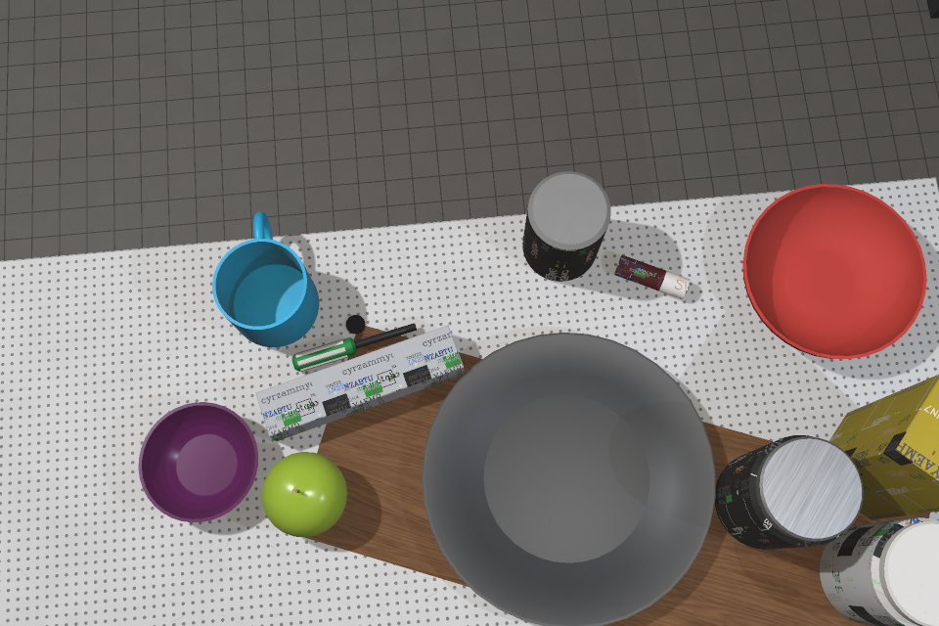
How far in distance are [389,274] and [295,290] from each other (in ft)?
0.304

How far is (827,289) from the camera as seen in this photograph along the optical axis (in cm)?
99.9

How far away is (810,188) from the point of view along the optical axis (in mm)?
977

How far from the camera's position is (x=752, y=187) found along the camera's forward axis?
1902mm

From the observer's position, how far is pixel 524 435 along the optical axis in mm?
965

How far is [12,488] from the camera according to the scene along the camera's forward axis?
0.959 meters

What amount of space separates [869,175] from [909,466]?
126.8cm

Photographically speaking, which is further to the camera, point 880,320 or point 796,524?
point 880,320

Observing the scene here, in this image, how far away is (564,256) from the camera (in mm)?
923

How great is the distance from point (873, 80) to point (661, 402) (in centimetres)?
127.1

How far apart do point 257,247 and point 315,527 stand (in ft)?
0.860

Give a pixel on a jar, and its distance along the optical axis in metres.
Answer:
(789,494), 0.807 metres

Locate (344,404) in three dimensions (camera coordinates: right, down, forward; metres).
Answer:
(-0.114, 0.084, 0.938)

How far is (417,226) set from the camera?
102.0 cm

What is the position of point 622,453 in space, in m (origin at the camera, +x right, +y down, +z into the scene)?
(0.143, 0.131, 0.960)

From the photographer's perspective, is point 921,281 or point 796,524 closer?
point 796,524

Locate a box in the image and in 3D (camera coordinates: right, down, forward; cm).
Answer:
[360,383], at (-10.0, 6.5, 94.3)

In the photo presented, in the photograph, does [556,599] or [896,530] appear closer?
[896,530]

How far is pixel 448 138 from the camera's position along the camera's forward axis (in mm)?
1929
